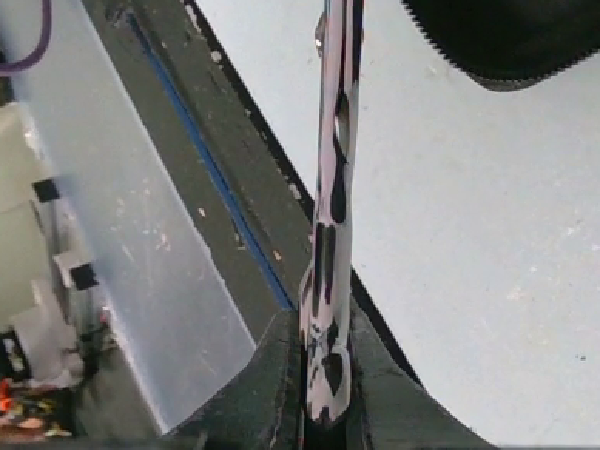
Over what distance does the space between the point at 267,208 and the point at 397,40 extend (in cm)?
13.0

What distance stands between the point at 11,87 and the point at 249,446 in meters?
0.891

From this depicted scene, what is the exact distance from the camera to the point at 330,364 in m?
0.101

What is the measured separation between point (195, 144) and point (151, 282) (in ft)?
0.732

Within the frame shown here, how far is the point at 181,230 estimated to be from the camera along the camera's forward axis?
0.425 metres

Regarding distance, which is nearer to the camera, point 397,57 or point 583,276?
point 583,276

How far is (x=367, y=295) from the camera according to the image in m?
0.256

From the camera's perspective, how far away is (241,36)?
0.279 m

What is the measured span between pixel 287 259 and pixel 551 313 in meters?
0.150

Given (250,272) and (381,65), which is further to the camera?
(250,272)

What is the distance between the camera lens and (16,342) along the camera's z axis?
1024 mm

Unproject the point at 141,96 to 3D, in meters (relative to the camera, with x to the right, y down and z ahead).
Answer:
(-0.095, -0.077, 0.405)

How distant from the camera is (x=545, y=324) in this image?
7.00 inches

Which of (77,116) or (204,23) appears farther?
(77,116)

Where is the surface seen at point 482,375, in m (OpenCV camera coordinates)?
(0.059, 0.048, 0.209)

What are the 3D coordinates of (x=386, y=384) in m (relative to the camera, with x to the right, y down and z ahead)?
(0.013, 0.023, 0.096)

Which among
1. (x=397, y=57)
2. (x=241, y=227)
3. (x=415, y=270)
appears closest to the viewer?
(x=397, y=57)

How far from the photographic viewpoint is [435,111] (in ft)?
0.623

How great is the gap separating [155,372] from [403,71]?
20.28 inches

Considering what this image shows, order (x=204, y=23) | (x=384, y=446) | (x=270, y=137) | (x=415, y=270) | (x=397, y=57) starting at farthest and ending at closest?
(x=204, y=23) > (x=270, y=137) > (x=415, y=270) > (x=397, y=57) > (x=384, y=446)

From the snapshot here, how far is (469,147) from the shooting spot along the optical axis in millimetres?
182

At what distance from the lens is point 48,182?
81.9 centimetres
